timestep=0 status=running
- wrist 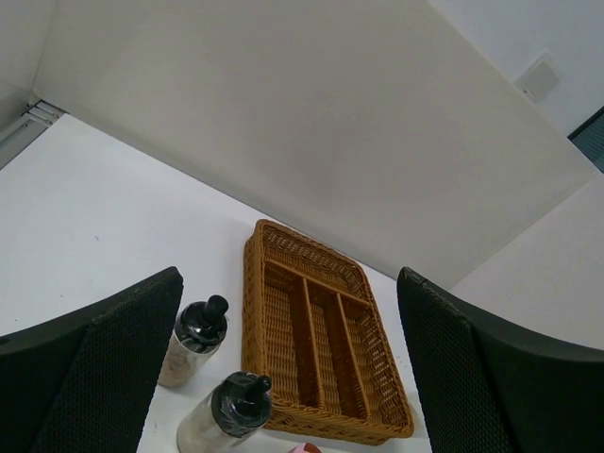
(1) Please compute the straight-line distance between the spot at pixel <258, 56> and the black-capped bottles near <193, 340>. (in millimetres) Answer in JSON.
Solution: {"result_mm": 530}
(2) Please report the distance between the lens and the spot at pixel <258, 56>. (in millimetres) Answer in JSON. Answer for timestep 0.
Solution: {"result_mm": 691}
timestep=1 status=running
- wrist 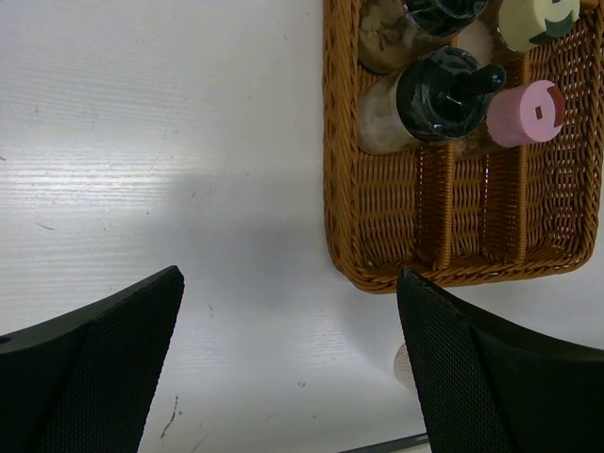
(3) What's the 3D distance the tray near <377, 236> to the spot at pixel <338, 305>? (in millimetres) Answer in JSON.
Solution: {"result_mm": 80}
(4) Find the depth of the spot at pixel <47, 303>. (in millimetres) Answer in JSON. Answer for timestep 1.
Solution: {"result_mm": 292}
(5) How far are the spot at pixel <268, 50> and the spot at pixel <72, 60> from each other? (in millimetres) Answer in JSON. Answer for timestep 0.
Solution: {"result_mm": 359}
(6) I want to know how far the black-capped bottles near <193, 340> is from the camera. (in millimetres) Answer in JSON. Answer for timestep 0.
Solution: {"result_mm": 412}
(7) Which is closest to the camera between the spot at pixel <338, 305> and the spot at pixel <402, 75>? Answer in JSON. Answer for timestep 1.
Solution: {"result": "spot at pixel <402, 75>"}
